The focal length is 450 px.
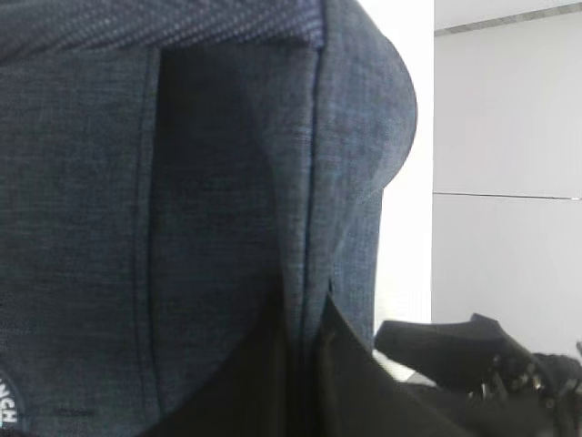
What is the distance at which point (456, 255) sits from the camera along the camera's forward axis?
3.362 ft

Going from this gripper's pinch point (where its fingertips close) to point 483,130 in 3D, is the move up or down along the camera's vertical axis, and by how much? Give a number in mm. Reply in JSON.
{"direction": "up", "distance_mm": 193}

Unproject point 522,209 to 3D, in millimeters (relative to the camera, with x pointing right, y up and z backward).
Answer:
(483, -13, -942)

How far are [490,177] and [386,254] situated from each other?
1.681 feet

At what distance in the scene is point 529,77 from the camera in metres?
0.944

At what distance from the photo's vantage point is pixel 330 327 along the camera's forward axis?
3.77 inches

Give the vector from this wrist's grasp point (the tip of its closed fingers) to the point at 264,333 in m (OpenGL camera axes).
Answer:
(-0.008, 0.005, 0.027)

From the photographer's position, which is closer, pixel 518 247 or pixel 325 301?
pixel 325 301

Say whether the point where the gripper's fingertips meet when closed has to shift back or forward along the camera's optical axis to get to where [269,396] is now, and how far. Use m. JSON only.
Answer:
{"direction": "back", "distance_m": 0.049}

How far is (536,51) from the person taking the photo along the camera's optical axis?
936 mm

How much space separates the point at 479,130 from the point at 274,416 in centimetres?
104.4

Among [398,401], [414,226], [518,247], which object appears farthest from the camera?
[518,247]

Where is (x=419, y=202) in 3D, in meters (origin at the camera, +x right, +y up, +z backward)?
(0.194, 0.001, -0.676)

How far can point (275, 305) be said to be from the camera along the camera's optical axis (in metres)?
0.107

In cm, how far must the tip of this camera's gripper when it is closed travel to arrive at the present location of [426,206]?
61.5

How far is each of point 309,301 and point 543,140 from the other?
38.59 inches

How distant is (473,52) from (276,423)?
109.8cm

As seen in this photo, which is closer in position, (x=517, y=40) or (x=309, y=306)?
(x=309, y=306)

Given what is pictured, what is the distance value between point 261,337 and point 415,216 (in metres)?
0.605

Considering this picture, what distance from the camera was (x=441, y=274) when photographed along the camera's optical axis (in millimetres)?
1041

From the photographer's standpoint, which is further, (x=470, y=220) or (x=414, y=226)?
(x=470, y=220)

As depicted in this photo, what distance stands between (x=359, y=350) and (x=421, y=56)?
0.637 metres

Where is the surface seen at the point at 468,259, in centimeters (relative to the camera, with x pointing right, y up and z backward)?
(39.8, -12.6, -100.9)

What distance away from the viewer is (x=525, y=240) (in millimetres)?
940

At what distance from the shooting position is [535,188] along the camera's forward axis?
928mm

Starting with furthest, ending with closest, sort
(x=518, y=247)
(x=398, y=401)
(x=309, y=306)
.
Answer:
(x=518, y=247), (x=309, y=306), (x=398, y=401)

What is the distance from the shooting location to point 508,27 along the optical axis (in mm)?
969
